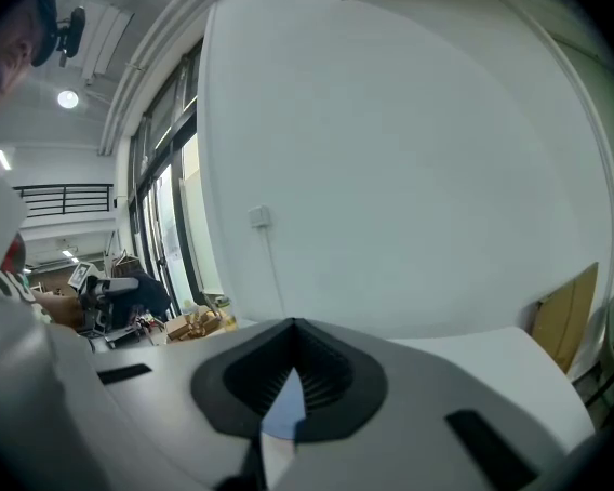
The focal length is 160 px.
Say whether the spot at pixel (448,246) is located less than 19 centimeters from the camera that shot this.
[A] No
[B] Yes
=> A
Find the difference in distance from the camera, the spot at pixel (264,168) versus the spot at pixel (416,162).
[A] 45.7 centimeters
[B] 22.1 centimeters
[C] 5.2 centimeters
[D] 10.7 centimeters
=> B
What's the z-distance of the spot at pixel (177,254) from the camera?
[A] 30.4 centimeters
[B] 53.6 centimeters
[C] 166.8 centimeters
[D] 94.6 centimeters
=> C
is the spot at pixel (211,148) more distant from the lens than the spot at pixel (302,115)
[A] Yes
[B] No
=> A
how far is it the spot at pixel (416,162) to the spot at pixel (264,168)
[A] 60.2 centimeters
[B] 130.1 centimeters
=> A
How far back from the lens is the spot at pixel (312,91)?
[A] 21.5 centimeters
[B] 52.9 centimeters
[C] 33.7 centimeters
=> B
